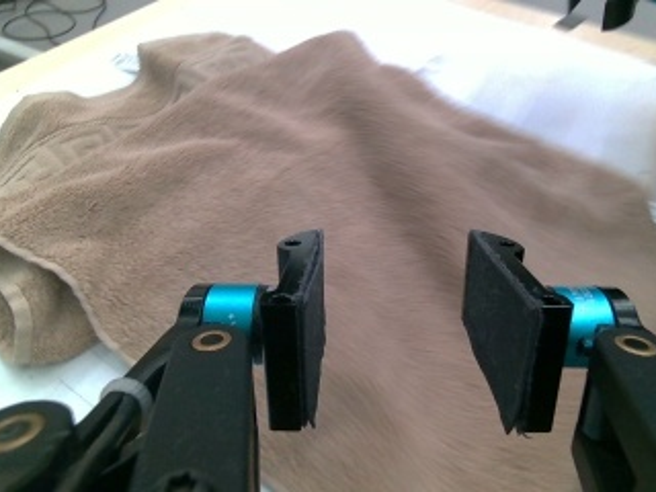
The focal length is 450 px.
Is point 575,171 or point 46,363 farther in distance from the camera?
point 575,171

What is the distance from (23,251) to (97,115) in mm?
151

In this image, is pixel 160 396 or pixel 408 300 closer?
pixel 160 396

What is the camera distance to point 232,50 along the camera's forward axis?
421 millimetres

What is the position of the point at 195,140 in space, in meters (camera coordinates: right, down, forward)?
(-0.101, -0.081, 0.347)

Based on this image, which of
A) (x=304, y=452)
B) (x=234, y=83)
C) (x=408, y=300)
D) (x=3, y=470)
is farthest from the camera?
(x=234, y=83)

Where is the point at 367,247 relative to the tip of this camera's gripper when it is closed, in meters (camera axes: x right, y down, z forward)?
(0.010, -0.007, 0.177)

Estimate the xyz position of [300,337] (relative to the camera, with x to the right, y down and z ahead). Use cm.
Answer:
(-0.5, 1.6, 7.7)

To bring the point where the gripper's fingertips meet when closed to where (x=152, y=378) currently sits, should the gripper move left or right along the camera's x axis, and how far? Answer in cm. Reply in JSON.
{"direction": "left", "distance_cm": 4.3}

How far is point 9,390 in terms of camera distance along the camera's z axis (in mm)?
233

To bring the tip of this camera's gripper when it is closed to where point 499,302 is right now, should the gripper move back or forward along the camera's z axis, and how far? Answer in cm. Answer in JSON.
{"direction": "back", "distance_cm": 2.8}

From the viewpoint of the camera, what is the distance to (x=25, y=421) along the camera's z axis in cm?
5.7

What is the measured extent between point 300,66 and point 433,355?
27.4cm

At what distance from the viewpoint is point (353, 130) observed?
357mm

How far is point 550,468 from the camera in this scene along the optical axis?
0.677ft

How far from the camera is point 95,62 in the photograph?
1.453 ft

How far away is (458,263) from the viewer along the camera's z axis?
282 millimetres

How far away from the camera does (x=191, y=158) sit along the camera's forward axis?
32.9 centimetres

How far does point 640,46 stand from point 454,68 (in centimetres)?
22.9

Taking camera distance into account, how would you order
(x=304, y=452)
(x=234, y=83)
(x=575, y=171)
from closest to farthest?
(x=304, y=452) → (x=575, y=171) → (x=234, y=83)

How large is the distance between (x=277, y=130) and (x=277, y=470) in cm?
24.8

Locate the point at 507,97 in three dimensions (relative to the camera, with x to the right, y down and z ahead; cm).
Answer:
(16.6, -13.8, 40.2)

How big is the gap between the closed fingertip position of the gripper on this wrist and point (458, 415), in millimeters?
144

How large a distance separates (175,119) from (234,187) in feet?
0.294

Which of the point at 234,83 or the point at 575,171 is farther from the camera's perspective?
the point at 234,83

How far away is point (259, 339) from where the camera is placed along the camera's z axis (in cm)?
8.0

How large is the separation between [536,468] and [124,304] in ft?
0.762
